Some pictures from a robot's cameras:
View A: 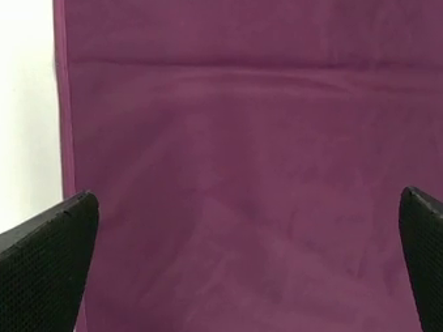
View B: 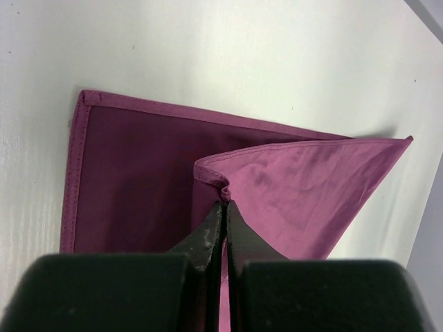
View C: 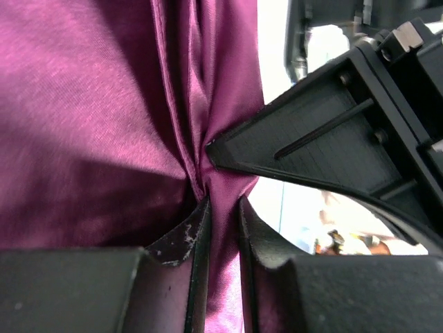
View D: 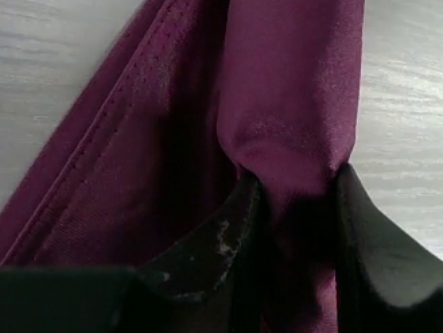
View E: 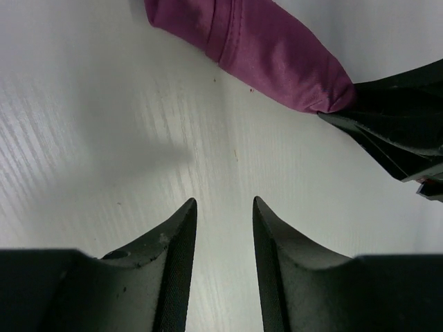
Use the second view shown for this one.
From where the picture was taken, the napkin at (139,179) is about 19 centimeters away.
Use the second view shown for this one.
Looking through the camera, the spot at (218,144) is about 23 centimeters away.
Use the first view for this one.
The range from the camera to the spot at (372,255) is 41 centimeters.
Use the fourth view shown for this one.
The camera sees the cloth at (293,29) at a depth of 13 centimeters.
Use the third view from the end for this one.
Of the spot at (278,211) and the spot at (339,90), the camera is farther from the spot at (278,211).
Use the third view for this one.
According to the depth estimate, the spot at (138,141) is 12 centimeters from the camera.
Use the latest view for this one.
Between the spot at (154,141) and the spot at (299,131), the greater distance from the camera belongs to the spot at (299,131).
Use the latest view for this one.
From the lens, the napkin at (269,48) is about 15 centimeters away.
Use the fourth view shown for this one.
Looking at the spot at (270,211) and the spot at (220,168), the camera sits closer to the spot at (270,211).
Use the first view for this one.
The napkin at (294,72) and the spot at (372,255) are 16 centimeters apart.
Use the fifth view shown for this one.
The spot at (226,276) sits 23 centimeters from the camera.
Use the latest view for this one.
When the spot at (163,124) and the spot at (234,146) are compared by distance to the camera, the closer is the spot at (163,124).
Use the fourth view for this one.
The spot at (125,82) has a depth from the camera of 13 centimeters.
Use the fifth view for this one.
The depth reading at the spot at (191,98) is 17 centimeters.
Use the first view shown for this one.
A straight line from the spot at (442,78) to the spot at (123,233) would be 33 centimeters long.
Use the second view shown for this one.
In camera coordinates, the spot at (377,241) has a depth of 52 centimeters.
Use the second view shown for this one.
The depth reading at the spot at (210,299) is 6 centimeters.
